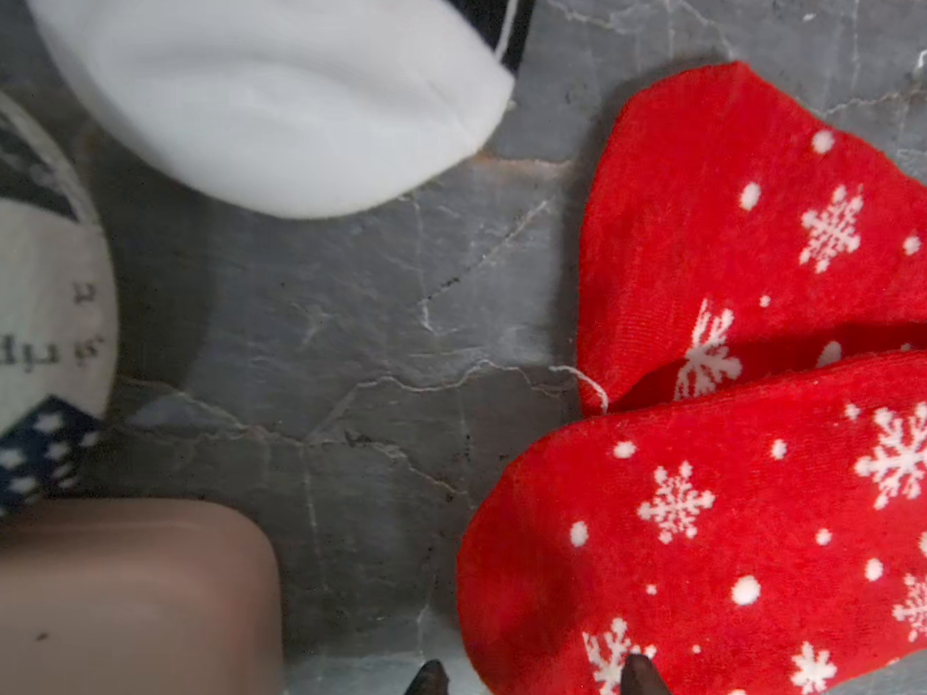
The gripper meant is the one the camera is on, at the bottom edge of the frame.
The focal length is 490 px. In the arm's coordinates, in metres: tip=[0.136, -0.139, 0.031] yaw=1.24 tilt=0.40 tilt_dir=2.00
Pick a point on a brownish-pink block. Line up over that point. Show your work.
Brownish-pink block: at (51, 679)
Going straight down, the gripper lands at: (529, 678)
Offset right in the image ≈ -0.068 m
Offset up in the image ≈ 0.023 m
Image right, in the arm's axes = (cos(yaw), sin(yaw)) = (cos(1.24), sin(1.24)) = (0.325, 0.946)
Image up, in the arm's axes = (-sin(yaw), cos(yaw)) = (-0.946, 0.325)
Move = offset right × image right + offset up × image up = -0.068 × (0.325, 0.946) + 0.023 × (-0.946, 0.325) = (-0.044, -0.057) m
Goal = tip + move = (0.136, -0.139) + (-0.044, -0.057) = (0.092, -0.196) m
Distance to move = √((-0.044)² + (-0.057)²) = 0.072 m
Lined up before moving (within 0.02 m)? 0.072 ≥ 0.02, so no
